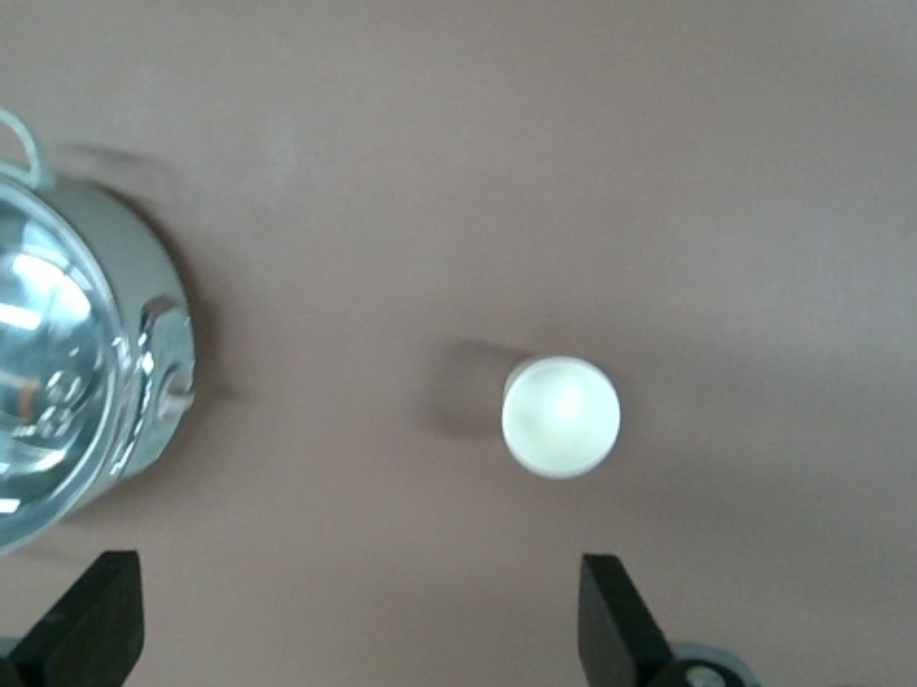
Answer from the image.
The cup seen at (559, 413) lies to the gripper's right.
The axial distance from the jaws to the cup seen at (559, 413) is 12.7 inches.
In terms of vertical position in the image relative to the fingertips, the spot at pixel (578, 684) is further down.
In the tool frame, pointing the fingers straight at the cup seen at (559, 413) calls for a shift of 4.3 inches right and 1.3 inches down.
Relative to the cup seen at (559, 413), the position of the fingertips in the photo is lower.
